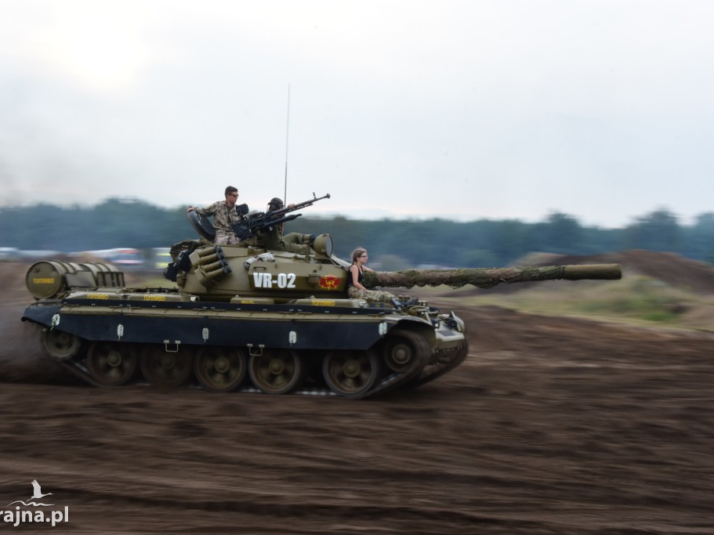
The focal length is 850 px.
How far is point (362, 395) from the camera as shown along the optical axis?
12.9 m

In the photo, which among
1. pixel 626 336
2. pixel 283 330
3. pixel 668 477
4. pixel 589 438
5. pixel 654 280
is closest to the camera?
pixel 668 477

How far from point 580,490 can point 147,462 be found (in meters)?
4.32

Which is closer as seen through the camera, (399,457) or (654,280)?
(399,457)

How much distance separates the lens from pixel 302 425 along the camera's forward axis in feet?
35.0

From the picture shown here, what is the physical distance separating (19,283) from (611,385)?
19948 millimetres

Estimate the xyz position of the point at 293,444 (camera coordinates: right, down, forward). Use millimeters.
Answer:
(-724, 2020, 9705)

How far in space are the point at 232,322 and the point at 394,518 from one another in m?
6.59

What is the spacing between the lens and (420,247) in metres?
41.7

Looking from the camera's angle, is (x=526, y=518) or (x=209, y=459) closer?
(x=526, y=518)

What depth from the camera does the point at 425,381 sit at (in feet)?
46.9

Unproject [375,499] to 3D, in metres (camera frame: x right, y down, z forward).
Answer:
(0.16, 2.07, 7.59)

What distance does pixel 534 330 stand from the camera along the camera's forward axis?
76.8 feet

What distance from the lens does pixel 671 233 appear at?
1780 inches

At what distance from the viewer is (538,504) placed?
24.8ft

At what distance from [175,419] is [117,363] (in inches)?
140

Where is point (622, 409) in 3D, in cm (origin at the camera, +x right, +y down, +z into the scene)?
(386, 206, 1236)

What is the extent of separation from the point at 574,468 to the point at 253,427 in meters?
3.96

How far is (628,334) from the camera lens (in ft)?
76.6

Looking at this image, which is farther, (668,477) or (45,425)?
(45,425)

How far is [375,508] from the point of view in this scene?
730 centimetres

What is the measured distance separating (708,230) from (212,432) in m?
46.3

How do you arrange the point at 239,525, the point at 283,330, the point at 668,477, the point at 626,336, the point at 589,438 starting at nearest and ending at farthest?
the point at 239,525 → the point at 668,477 → the point at 589,438 → the point at 283,330 → the point at 626,336
